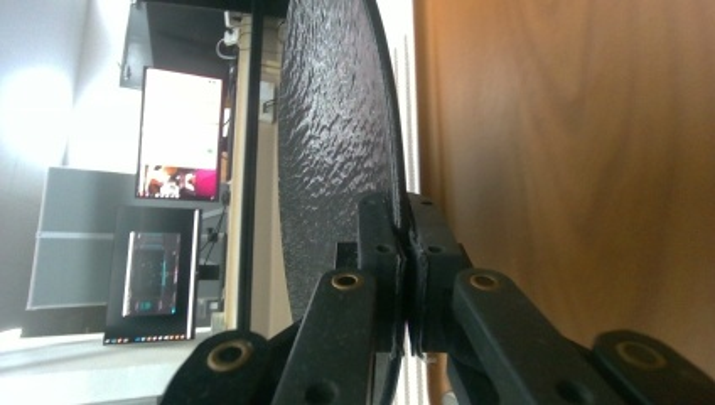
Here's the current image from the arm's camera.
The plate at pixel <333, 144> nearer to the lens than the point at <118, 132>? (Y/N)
Y
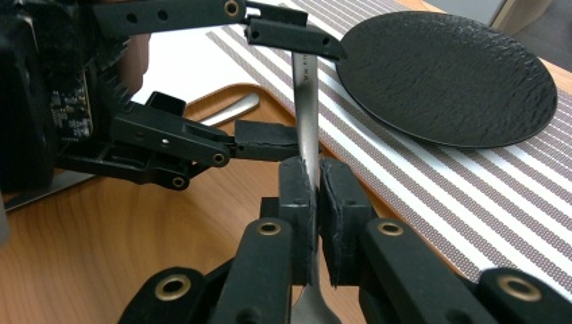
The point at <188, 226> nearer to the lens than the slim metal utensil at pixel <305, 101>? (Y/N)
N
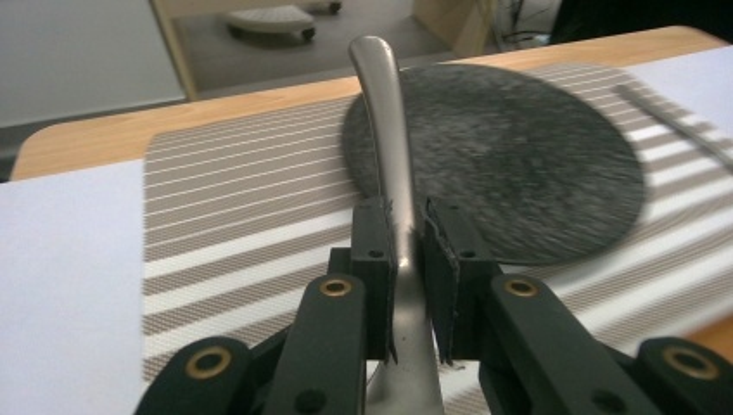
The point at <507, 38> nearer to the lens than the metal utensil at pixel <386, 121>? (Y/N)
N
